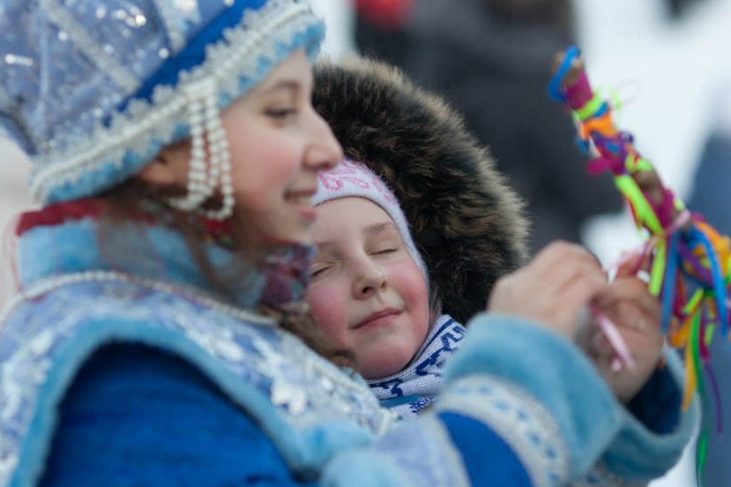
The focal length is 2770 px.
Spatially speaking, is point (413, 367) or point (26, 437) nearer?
point (26, 437)

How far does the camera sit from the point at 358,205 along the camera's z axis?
396 centimetres

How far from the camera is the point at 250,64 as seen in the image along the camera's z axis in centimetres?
279

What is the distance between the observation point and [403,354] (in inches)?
151

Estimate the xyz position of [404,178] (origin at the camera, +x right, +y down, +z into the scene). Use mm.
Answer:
(60, -100, 4274)

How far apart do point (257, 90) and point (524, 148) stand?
5.24 m

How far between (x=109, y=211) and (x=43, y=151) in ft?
0.35

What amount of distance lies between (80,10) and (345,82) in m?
1.52

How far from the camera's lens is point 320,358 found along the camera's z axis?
307 centimetres

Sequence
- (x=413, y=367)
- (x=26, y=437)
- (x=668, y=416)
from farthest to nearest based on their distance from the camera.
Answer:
(x=413, y=367)
(x=668, y=416)
(x=26, y=437)

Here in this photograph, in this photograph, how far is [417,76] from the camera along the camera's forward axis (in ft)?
29.9

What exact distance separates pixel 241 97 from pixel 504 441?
0.46 meters

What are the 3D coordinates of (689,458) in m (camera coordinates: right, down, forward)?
(1.16, 0.77, 9.87)

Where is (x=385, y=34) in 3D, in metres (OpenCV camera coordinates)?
(0.09, -0.96, 12.75)

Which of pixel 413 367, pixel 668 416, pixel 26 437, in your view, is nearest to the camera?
pixel 26 437

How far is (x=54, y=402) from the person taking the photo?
2.57 meters

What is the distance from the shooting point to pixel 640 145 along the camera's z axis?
41.5 feet

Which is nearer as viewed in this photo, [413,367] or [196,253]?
[196,253]

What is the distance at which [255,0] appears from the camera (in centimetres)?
288

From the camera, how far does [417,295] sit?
13.0ft

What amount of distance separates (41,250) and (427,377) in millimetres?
1030

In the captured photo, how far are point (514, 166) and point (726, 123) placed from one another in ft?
4.51
